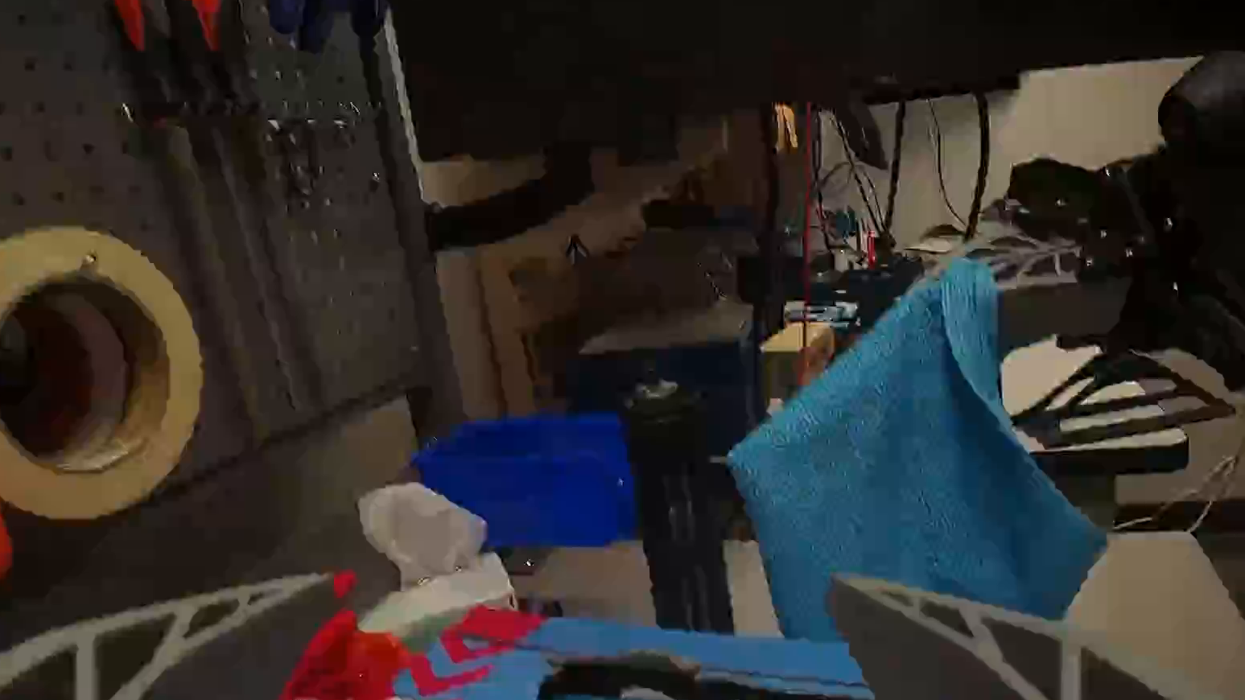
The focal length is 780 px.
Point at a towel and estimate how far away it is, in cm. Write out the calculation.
Position in the image: (889, 469)
Edges: (759, 545), (1016, 435)
Size in pixels = sqrt((1016 - 759)**2 + (545 - 435)**2) = 280 px
Real size ~ 9.9 cm
Depth = focal length * real size / size in pixels = 780 * 9.9 / 280 = 27.6 cm
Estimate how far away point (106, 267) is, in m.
0.30
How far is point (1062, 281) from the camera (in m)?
0.27
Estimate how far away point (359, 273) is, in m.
0.64
